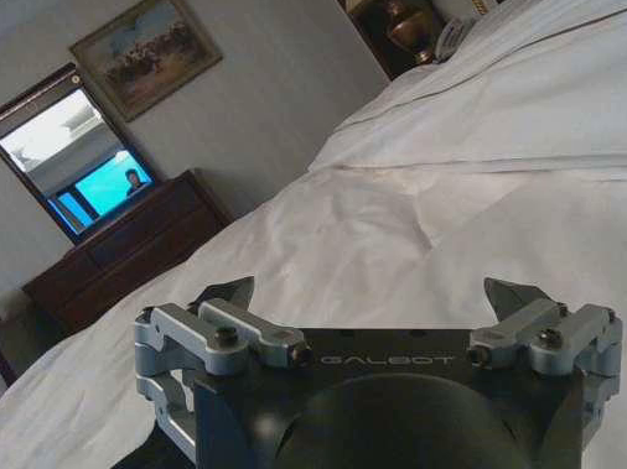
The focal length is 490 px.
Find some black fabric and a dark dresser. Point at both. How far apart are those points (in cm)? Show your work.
Black fabric: at (153, 449), depth ~ 47.0 cm
Dark dresser: at (175, 218), depth ~ 293.5 cm
Offset in the image plane ~ 85.3 cm
Depth offset = 293.5 - 47.0 = 246.5 cm
Total distance = sqrt(offset in the image plane**2 + depth offset**2) = sqrt(85.3**2 + 246.5**2) = 260.8 cm
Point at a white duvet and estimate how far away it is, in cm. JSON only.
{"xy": [492, 166], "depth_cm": 53.7}
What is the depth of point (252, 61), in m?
3.497
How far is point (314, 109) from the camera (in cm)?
360.9
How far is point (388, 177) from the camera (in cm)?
92.0
